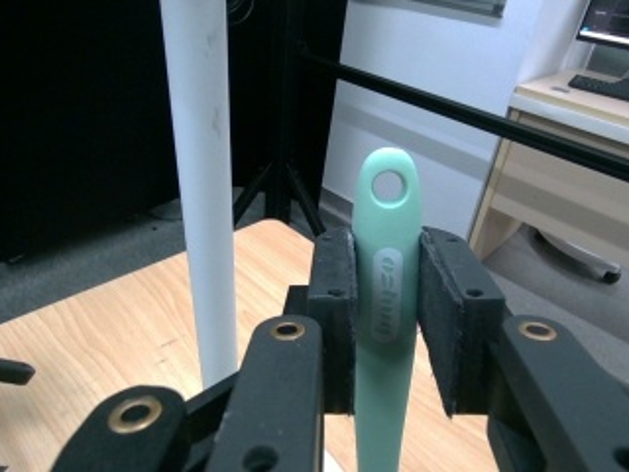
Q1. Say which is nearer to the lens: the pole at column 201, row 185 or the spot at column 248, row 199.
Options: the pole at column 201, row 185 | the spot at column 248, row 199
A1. the pole at column 201, row 185

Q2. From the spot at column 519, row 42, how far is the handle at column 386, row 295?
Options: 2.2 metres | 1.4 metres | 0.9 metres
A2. 1.4 metres

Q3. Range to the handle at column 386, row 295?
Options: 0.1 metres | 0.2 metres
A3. 0.1 metres

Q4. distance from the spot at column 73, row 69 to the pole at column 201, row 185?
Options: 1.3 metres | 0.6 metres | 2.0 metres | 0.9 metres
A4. 1.3 metres

